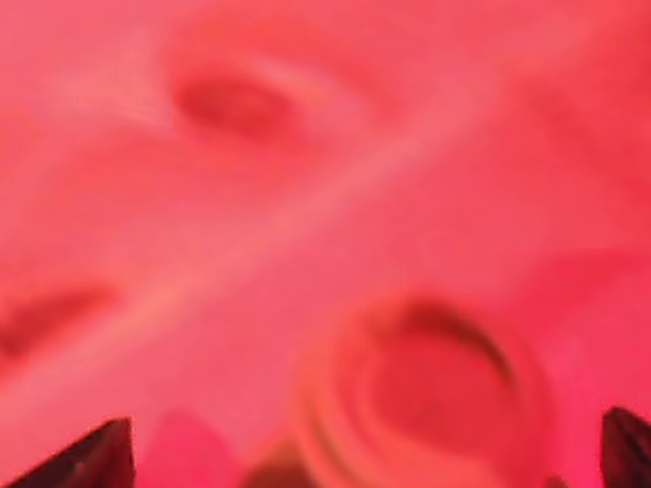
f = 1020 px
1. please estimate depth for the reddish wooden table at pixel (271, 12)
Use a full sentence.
As far as I can tell, the reddish wooden table at pixel (271, 12) is 19.8 centimeters from the camera.
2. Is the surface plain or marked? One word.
Marked
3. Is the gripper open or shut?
The gripper is open, with its two fingers apart.
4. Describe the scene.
A blurry close-up shows a pinkish-red surface with dark patches and a pale diagonal line. A round, rimmed reddish object sits near the bottom centre. Dark gripper tips show in the two lower corners.
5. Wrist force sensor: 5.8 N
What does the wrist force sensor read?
The wrist force sensor reads 5.8 N.
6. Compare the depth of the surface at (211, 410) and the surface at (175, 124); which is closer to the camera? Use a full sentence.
Of the surface at (211, 410) and the surface at (175, 124), the camera is closer to the surface at (211, 410).
